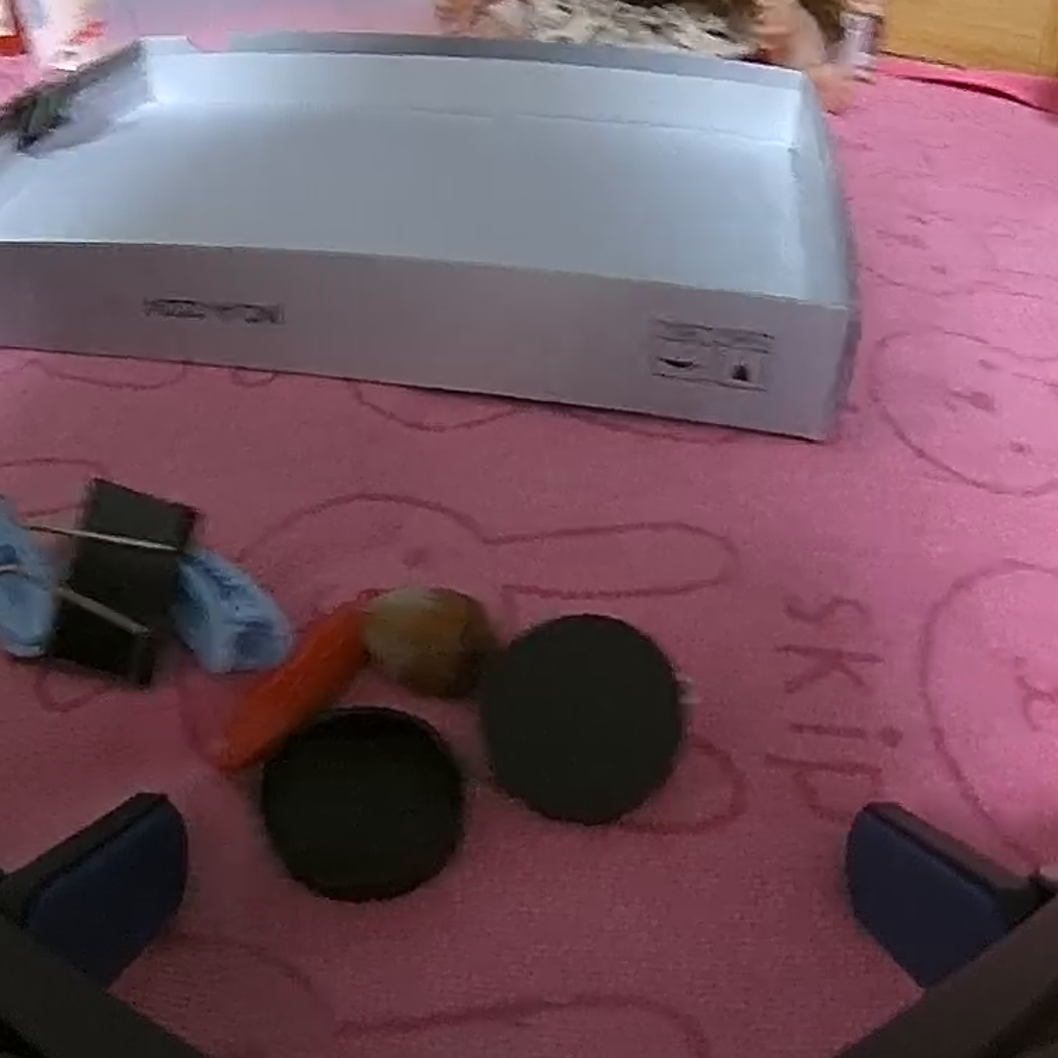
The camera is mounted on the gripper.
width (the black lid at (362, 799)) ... 1.3 inches
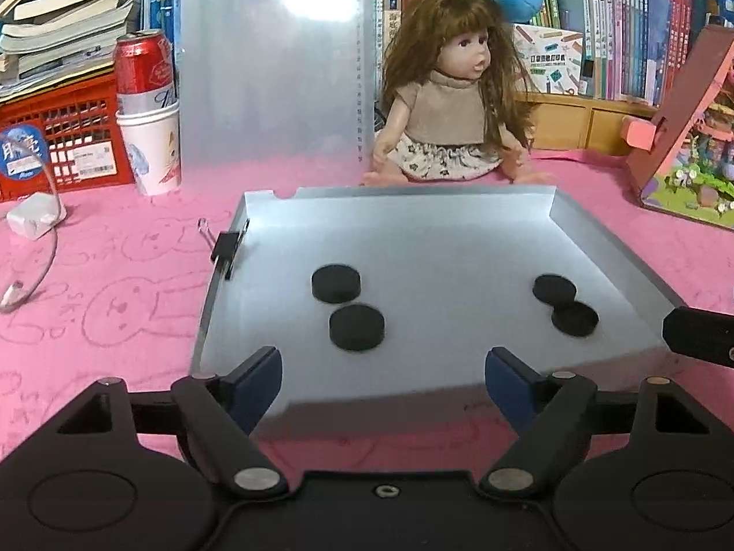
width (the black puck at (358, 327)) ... 1.3 inches
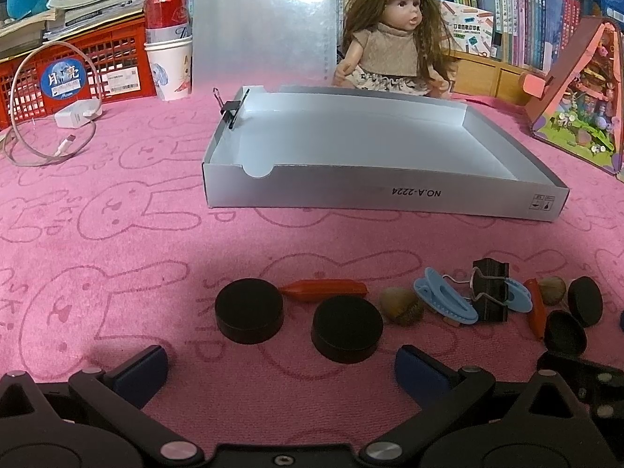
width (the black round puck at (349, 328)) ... 1.3 inches
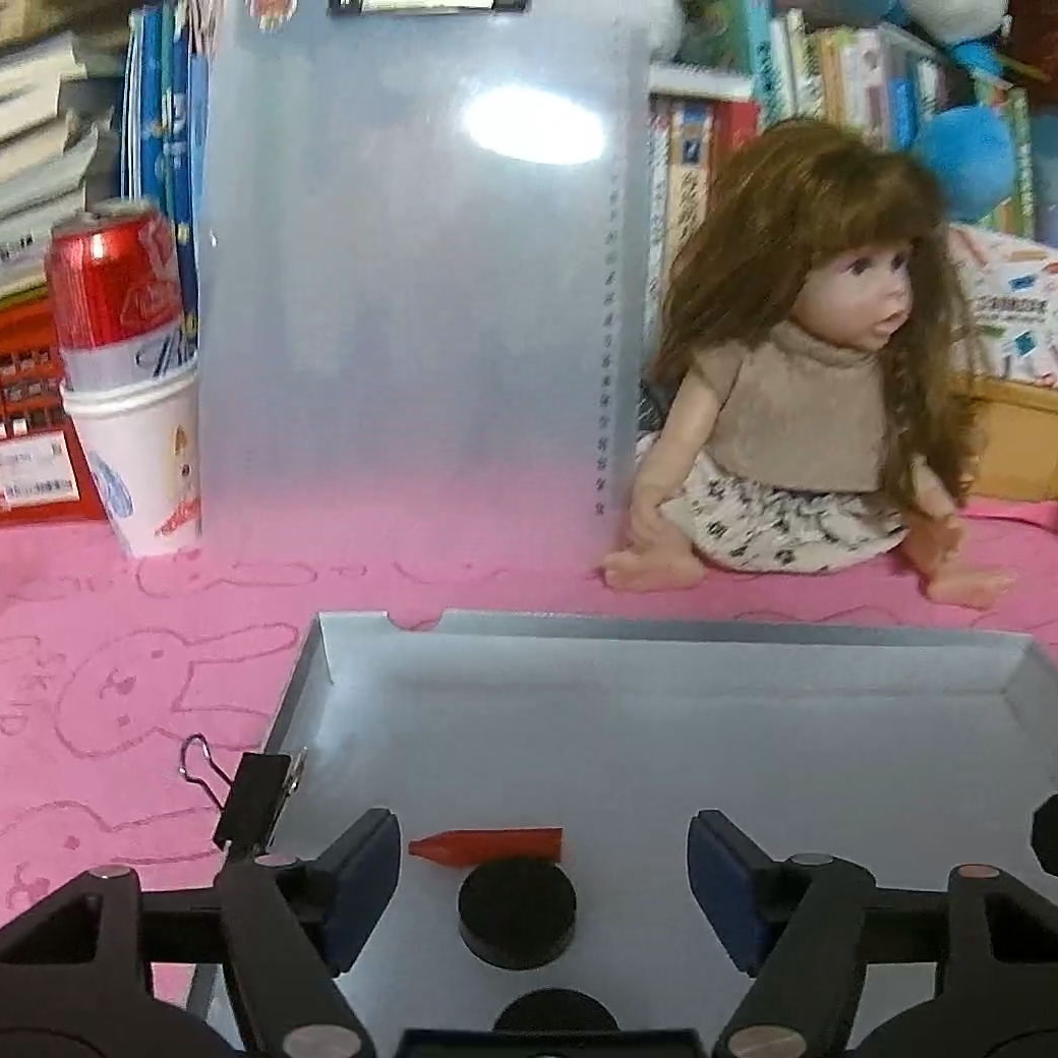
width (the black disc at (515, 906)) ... 1.3 inches
